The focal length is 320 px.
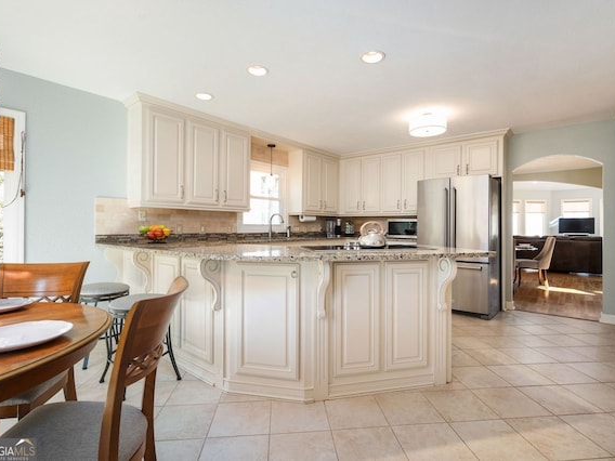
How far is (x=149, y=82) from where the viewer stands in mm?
2837

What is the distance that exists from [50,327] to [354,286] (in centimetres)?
152

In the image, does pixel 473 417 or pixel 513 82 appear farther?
pixel 513 82

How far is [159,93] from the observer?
306 cm

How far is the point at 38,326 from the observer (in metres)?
1.00

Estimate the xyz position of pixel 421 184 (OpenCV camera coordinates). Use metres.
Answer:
(1.58, -0.63, 4.42)

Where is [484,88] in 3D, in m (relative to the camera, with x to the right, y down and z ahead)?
(1.56, -1.25, 2.82)

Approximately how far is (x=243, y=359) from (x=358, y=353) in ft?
2.48

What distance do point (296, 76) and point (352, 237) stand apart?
337 centimetres

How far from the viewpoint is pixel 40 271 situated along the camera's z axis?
171cm

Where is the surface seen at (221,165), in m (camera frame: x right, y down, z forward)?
(-0.98, -0.75, 3.75)

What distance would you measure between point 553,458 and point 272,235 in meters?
3.85

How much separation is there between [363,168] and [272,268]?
12.0ft

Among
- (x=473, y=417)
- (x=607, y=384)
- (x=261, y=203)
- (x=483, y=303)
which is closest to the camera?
(x=473, y=417)

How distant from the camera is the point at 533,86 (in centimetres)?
277

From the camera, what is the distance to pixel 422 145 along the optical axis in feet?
15.2

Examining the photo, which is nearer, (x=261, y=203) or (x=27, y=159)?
(x=27, y=159)

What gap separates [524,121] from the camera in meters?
3.68

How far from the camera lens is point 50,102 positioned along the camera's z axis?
2.88 meters

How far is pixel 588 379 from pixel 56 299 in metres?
3.46

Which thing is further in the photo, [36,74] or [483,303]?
[483,303]

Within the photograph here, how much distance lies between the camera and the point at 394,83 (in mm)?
2761

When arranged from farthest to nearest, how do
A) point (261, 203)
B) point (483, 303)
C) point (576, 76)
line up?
point (261, 203) → point (483, 303) → point (576, 76)
